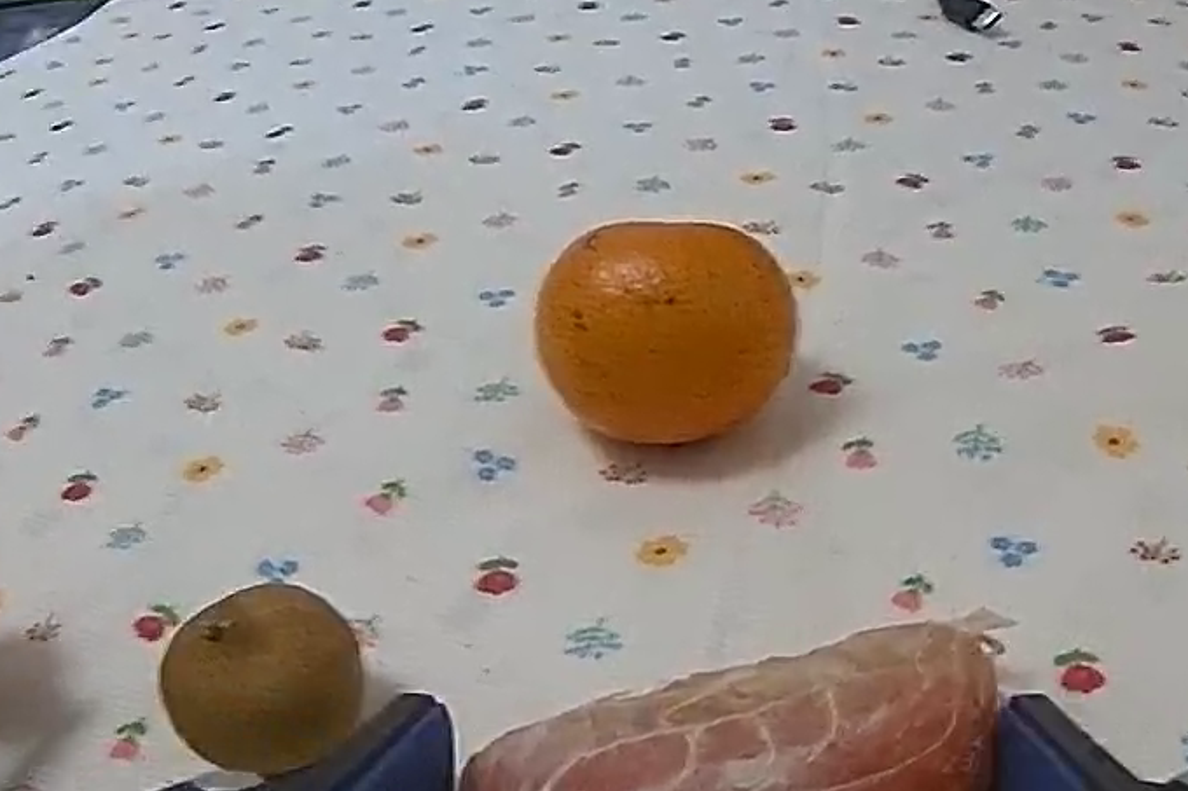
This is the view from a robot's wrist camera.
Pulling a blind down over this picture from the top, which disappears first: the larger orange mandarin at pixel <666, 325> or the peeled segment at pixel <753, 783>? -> the larger orange mandarin
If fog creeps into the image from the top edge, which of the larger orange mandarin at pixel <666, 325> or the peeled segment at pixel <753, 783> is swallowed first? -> the larger orange mandarin
